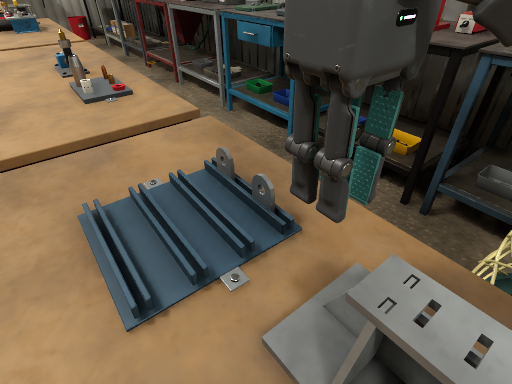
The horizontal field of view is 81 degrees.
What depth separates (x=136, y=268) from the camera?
328 millimetres

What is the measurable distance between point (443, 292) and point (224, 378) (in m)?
0.177

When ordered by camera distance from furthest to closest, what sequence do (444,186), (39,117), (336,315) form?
(444,186) > (39,117) > (336,315)

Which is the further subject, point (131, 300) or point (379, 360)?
point (131, 300)

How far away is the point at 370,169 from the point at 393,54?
87 millimetres

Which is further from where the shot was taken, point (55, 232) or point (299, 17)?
point (55, 232)

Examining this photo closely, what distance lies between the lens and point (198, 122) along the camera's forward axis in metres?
0.652

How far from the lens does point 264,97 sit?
2.655 metres

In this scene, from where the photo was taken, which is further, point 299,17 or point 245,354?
point 245,354

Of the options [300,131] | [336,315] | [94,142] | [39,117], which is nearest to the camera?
[300,131]

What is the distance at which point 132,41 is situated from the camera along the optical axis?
472.3 cm

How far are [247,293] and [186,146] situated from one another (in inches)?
13.42

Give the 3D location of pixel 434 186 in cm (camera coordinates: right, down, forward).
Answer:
(93.7, -2.9, 158.7)

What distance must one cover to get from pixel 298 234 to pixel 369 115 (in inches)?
7.44

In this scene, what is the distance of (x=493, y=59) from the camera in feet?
3.942

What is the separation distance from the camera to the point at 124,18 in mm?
6655

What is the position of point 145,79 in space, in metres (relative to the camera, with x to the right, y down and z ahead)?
(-0.335, -0.341, 0.915)

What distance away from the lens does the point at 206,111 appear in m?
2.990

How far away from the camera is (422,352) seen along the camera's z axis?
172 millimetres

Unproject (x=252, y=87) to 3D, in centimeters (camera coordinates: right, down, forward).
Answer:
(-3.2, -95.0, 274.9)

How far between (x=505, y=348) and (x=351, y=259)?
0.564ft

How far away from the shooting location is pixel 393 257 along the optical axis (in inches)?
8.99

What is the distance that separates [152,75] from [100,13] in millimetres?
2477
